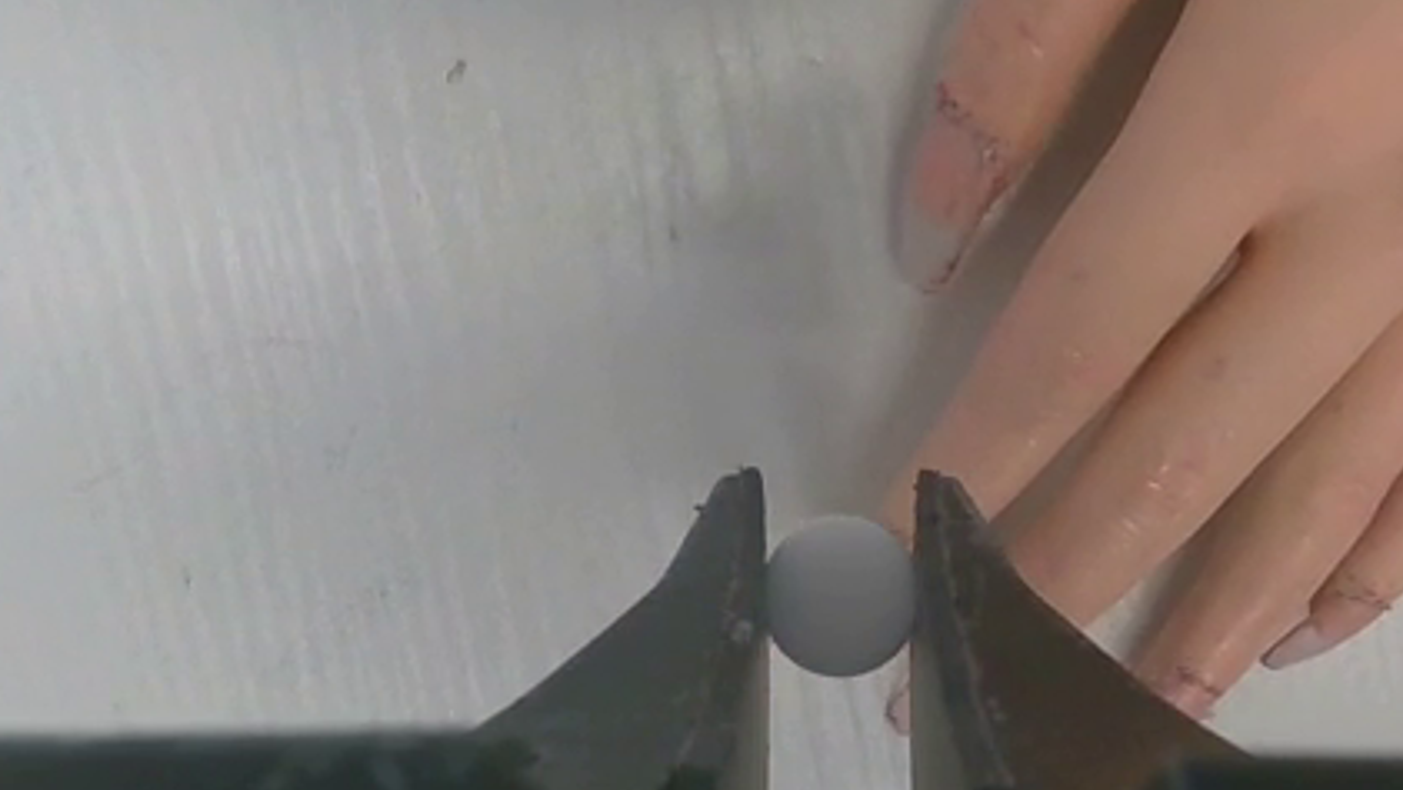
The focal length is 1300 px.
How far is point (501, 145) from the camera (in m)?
0.176
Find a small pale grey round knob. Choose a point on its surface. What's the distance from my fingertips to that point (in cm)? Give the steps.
Where the fingertips would meet: pixel (848, 508), depth ≈ 14.9 cm
Small pale grey round knob: pixel (838, 571), depth ≈ 12.7 cm
Forward = object depth − fingertip depth = 12.7 − 14.9 = -2.2 cm
Right of the fingertips ≈ -0.1 cm
Down from the fingertips ≈ 0.4 cm
Total distance = √(forward² + right² + down²) = √((-2.2)² + (-0.1)² + 0.4²) = 2.2 cm
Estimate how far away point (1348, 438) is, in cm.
15.8
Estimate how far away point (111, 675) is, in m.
0.193
